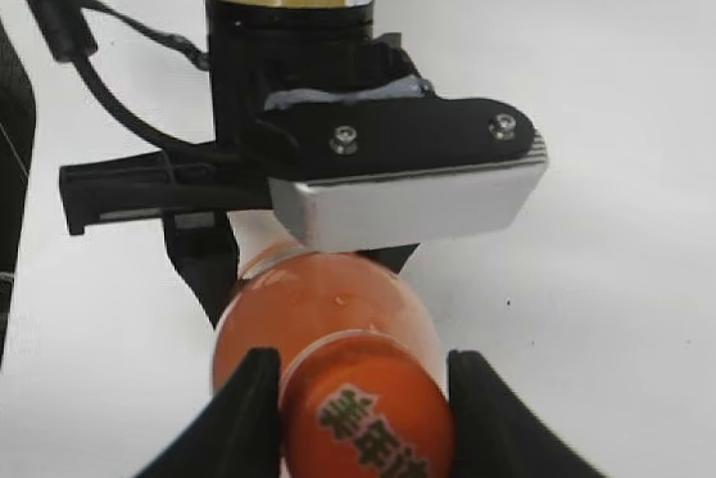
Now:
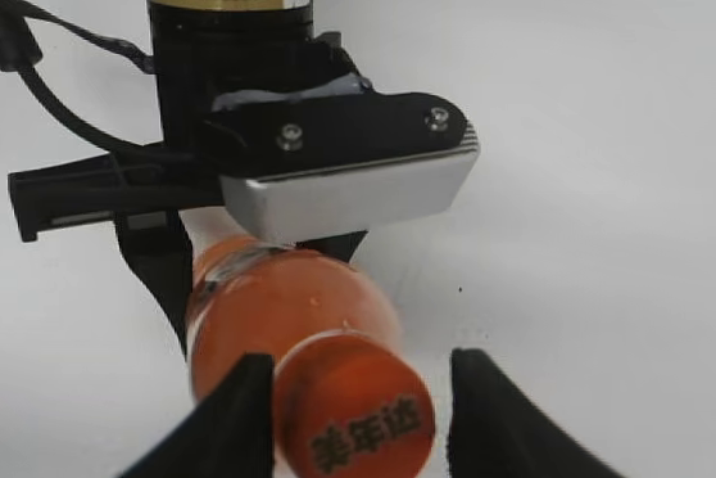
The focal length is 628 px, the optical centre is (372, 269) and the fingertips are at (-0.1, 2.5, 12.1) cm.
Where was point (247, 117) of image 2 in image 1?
[299, 117]
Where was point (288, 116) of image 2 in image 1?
[342, 117]
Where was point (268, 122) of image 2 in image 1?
[322, 123]
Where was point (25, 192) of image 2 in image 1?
[74, 184]
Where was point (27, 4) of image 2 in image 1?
out of view
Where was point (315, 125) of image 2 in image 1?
[370, 128]
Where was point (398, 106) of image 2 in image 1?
[460, 111]
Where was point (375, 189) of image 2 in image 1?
[432, 199]
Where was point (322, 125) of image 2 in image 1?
[378, 128]
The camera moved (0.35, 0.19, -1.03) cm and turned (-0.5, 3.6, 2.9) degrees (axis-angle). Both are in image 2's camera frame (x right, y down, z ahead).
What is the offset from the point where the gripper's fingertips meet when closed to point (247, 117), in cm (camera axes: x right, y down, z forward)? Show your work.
Match in image 1: (299, 117)
Lens distortion: small
Corrected for the turn = (299, 117) rotated by (0.5, -3.6, -2.9) degrees = (251, 115)
Parallax in x = 251 - 247 = 4 px, too small to triangulate
Depth by eye ≈ 16.2 cm
Right of the camera = (x - centre x) · depth / focal length = (247 - 372) · 16.2 / 628 = -3.2 cm
Down from the camera = (y - centre y) · depth / focal length = (117 - 269) · 16.2 / 628 = -3.9 cm
From the fingertips = (right, down, depth) - fingertips = (-3.2, -3.9, 16.2) - (-0.1, 2.5, 12.1) = (-3.1, -6.4, 4.1) cm
If I closed now, would that point be between the fingertips? no
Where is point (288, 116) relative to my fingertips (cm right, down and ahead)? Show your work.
Match in image 1: (342, 117)
Lens distortion: small
Corrected for the turn = (342, 117) rotated by (0.5, -3.6, -2.9) degrees = (294, 113)
Parallax in x = 294 - 288 = 6 px, too small to triangulate
Depth by eye ≈ 16.5 cm
Right of the camera = (x - centre x) · depth / focal length = (288 - 372) · 16.5 / 628 = -2.2 cm
Down from the camera = (y - centre y) · depth / focal length = (116 - 269) · 16.5 / 628 = -4.0 cm
From the fingertips = (right, down, depth) - fingertips = (-2.2, -4.0, 16.5) - (-0.1, 2.5, 12.1) = (-2.1, -6.5, 4.4) cm
If I closed now, would that point be between the fingertips? no
